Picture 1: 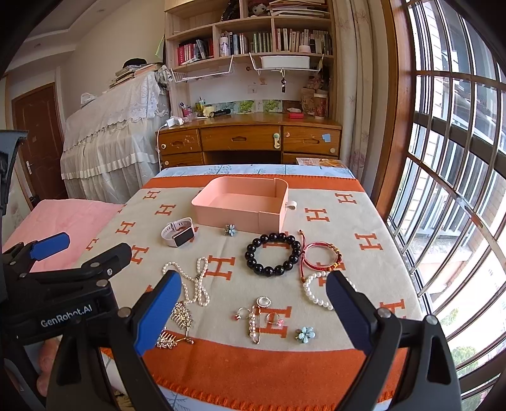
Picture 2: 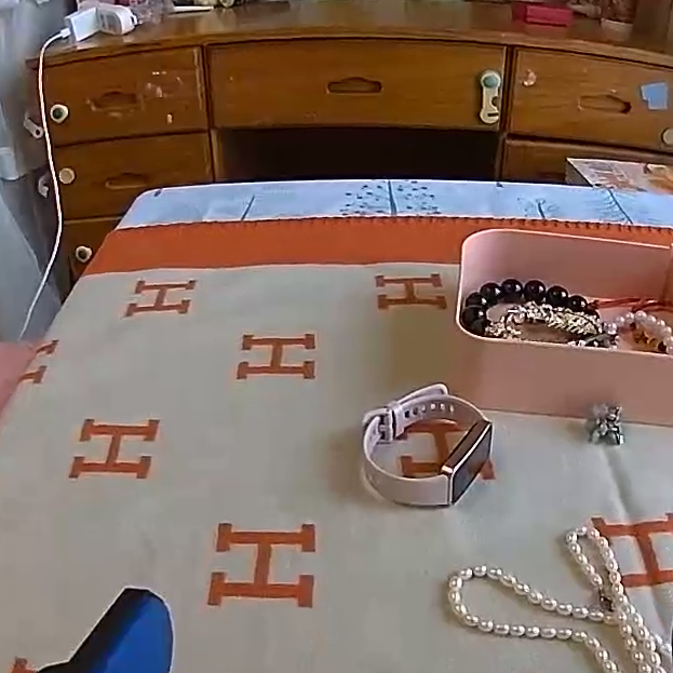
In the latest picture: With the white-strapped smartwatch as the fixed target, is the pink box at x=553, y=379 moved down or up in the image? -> Down
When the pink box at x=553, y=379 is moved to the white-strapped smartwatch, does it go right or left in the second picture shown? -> Left
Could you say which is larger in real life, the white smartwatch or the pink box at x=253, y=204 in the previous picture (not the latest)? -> The pink box
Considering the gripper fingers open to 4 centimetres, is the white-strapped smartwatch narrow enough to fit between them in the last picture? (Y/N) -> N
